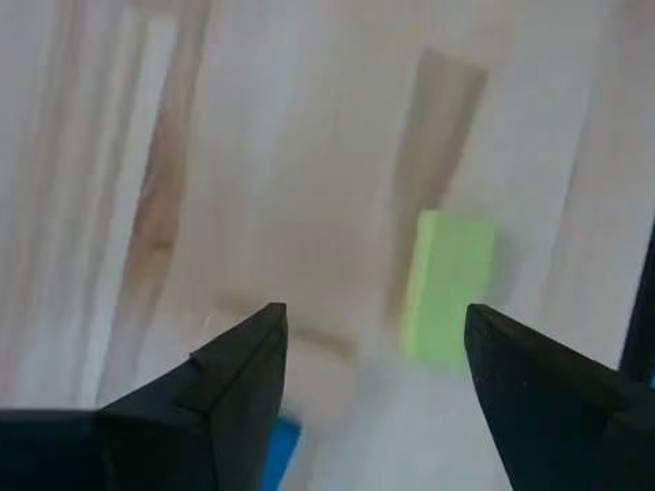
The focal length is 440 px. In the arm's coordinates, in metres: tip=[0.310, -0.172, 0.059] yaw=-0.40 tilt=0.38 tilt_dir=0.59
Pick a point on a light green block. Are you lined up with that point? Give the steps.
Light green block: at (449, 285)
Going straight down, the gripper lands at: (331, 289)
Error right in the image ≈ 0.052 m
Error up in the image ≈ 0.000 m
Image right, in the arm's axes = (cos(yaw), sin(yaw)) = (cos(-0.40), sin(-0.40)) = (0.921, -0.389)
Image up, in the arm's axes = (-sin(yaw), cos(yaw)) = (0.389, 0.921)
Move = error right · image right + error up · image up = 0.052 · (0.921, -0.389) + 0.000 · (0.389, 0.921) = (0.048, -0.020) m
Goal = tip + move = (0.310, -0.172) + (0.048, -0.020) = (0.358, -0.192) m
Distance to move = √(0.048² + (-0.020)²) = 0.052 m
Lined up (within 0.02 m)? 0.052 ≥ 0.02, so no
